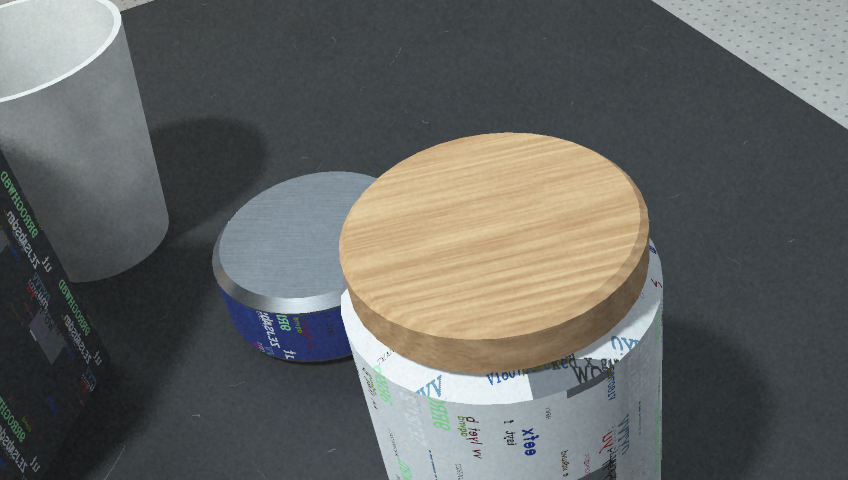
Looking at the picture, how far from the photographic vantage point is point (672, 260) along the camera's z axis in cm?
40.7

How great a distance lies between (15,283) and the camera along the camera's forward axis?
35.1cm

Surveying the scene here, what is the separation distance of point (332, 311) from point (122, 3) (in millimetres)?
2742

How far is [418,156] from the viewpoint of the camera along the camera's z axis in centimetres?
26.6

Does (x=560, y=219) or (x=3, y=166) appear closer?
(x=560, y=219)

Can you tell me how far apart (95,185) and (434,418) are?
0.239 m

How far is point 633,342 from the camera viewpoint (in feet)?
0.760

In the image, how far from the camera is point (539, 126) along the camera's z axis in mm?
491

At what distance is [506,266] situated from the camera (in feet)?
0.751

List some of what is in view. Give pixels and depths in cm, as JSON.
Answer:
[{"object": "jar", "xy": [507, 313], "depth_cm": 21.8}]

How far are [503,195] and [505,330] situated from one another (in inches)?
1.78

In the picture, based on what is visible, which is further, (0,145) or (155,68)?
(155,68)

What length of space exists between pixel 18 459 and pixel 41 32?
0.644ft

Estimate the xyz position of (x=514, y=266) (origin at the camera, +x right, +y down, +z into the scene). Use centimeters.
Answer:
(2.1, 0.6, 22.9)

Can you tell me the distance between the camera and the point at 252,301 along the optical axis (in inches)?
14.85

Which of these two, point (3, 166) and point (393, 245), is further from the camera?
point (3, 166)

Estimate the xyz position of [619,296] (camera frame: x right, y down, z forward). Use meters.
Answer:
(0.044, 0.013, 0.223)

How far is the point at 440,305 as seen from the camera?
223mm
